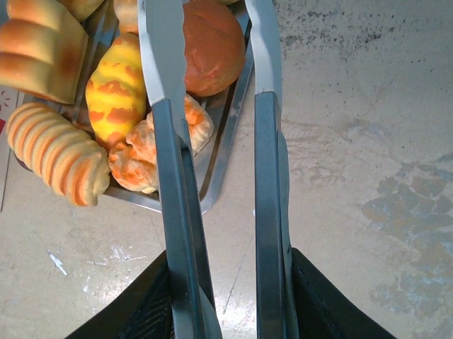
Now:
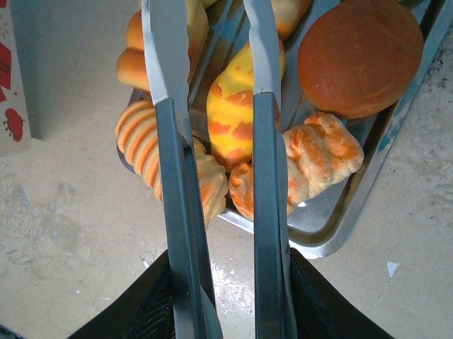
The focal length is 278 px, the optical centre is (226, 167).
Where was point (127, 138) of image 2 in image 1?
[15, 135]
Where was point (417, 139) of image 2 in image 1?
hidden
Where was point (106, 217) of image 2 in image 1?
[10, 220]
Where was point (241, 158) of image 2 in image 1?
[118, 139]
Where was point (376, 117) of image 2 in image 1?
[227, 94]
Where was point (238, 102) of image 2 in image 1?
[107, 91]
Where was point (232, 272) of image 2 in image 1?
[131, 247]
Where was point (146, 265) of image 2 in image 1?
[52, 258]
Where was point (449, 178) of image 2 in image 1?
[286, 133]
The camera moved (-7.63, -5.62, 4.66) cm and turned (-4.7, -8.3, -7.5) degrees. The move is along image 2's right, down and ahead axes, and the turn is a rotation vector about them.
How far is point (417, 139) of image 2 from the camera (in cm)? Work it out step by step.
Match in image 1: hidden, so can't triangulate
Estimated depth: about 23.5 cm
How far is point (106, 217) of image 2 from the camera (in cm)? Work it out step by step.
Match in image 1: (10, 220)
Lens distortion: small
Corrected for the turn = (10, 220) rotated by (4.7, 8.3, 7.5) degrees = (67, 170)
Parallax in y = 170 - 217 = -47 px
Pixels from centre = 170 - 167 = 3 px
Depth = (focal length * move down - pixels from centre * move ahead) / parallax = (278 * (-5.62) - 3 * 4.66) / (-47) = (-1562.36 - 13.98) / (-47) = -1576.34 / (-47) = 33.5 cm
